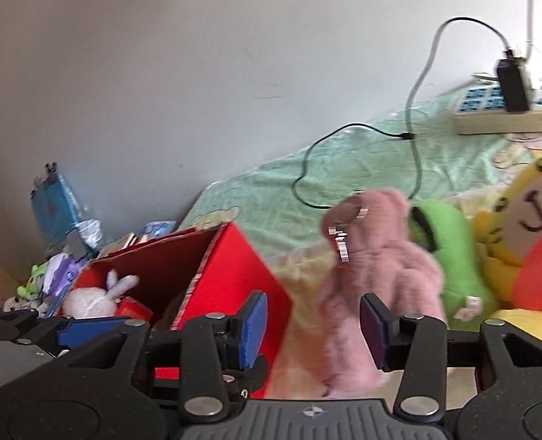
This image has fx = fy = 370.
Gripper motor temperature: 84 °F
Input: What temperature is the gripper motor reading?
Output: 84 °F
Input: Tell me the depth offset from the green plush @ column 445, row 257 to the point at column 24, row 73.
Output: 21.2 in farther.
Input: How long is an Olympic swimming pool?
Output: 50 metres
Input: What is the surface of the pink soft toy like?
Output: It looks soft and fuzzy, like plush fabric.
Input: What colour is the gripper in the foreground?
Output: The gripper is black.
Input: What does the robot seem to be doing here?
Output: It seems to be sorting or picking up soft toys near an open box.
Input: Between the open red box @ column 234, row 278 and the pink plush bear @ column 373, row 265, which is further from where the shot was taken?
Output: The open red box is further away.
